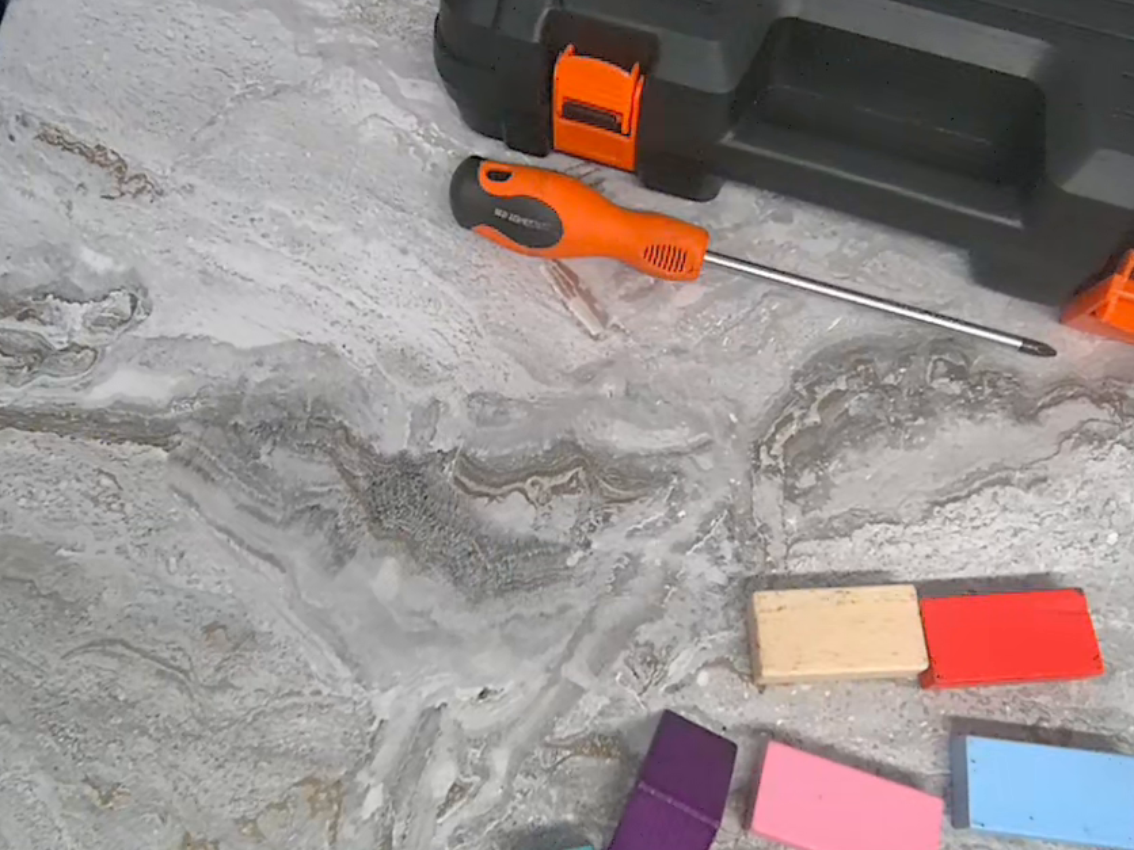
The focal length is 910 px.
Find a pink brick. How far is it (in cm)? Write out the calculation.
Location: (830, 810)
Opposite edges: (759, 786), (937, 847)
Apparent span = √((937 − 759)² + (847 − 786)²) = 188 px
Physical span ≈ 6.0 cm
Distance = focal length × physical span ÷ apparent span = 910 × 6.0 ÷ 188 = 29.0 cm
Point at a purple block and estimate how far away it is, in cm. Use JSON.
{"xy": [676, 804], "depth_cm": 29.2}
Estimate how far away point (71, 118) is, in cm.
42.8
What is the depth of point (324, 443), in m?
0.37
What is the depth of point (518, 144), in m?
0.40
